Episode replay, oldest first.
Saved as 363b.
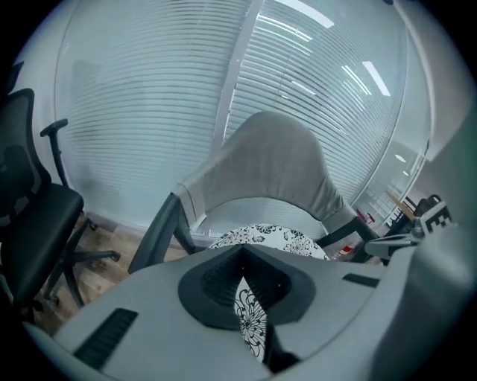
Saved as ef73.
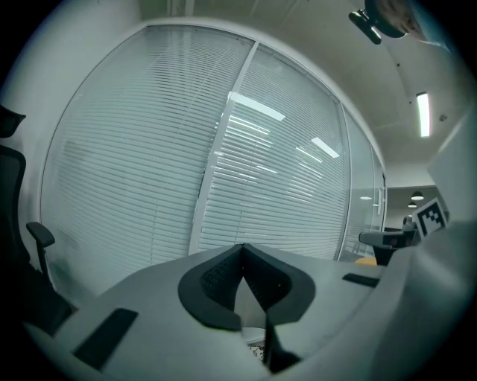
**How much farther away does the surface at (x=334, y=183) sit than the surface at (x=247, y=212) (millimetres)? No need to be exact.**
218 millimeters

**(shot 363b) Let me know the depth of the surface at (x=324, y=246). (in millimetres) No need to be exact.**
335 millimeters

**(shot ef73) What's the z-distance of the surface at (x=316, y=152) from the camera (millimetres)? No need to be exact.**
642 millimeters

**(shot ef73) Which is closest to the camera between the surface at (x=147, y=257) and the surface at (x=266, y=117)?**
the surface at (x=147, y=257)

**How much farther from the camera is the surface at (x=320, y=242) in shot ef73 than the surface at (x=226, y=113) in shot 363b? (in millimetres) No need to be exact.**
296 millimeters

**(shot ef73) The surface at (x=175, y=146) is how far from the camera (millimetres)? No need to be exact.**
403 millimeters

